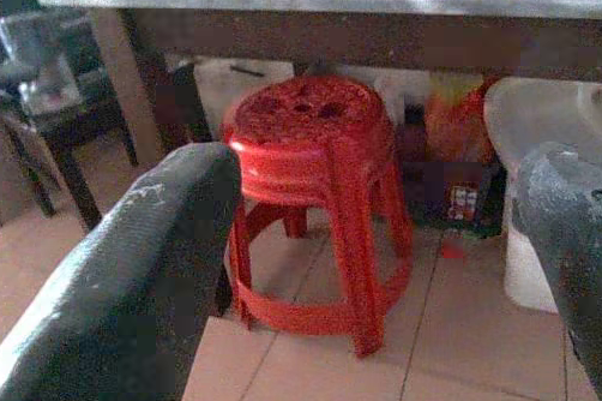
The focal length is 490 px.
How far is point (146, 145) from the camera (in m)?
0.80
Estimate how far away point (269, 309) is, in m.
0.91
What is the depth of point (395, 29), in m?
0.53
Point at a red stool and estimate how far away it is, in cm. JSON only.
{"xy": [311, 179], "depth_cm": 75.5}
